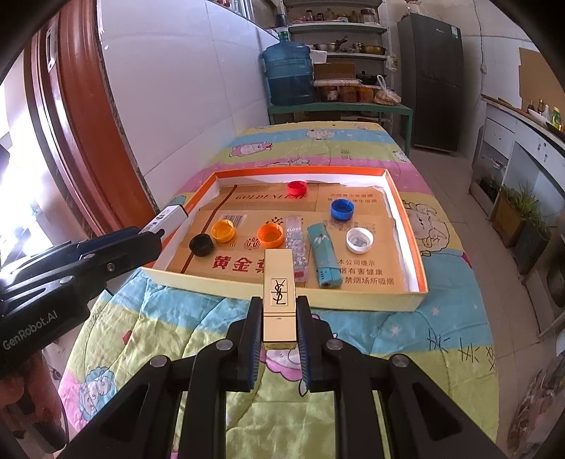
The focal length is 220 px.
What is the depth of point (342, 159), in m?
0.417
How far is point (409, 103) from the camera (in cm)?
148.2
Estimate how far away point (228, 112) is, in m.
0.617
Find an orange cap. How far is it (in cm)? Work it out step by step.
Location: (222, 231)
Endpoints: (213, 238), (233, 223)
Size in the image = sqrt((233 - 213)^2 + (238 - 223)^2) = 25 px
True size: about 3.2 cm
Distance = focal length * true size / size in the image = 220 * 3.2 / 25 = 28.2 cm
